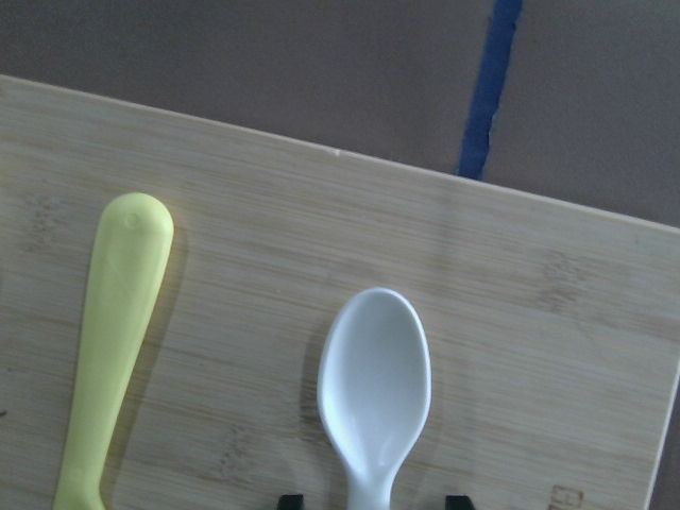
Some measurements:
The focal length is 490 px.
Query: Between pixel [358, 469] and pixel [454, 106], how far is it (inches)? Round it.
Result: Approximately 5 inches.
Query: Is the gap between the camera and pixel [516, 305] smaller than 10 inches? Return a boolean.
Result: True
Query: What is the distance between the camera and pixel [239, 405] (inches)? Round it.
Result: Approximately 6 inches.
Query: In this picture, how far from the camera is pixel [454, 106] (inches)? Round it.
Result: Approximately 6 inches.
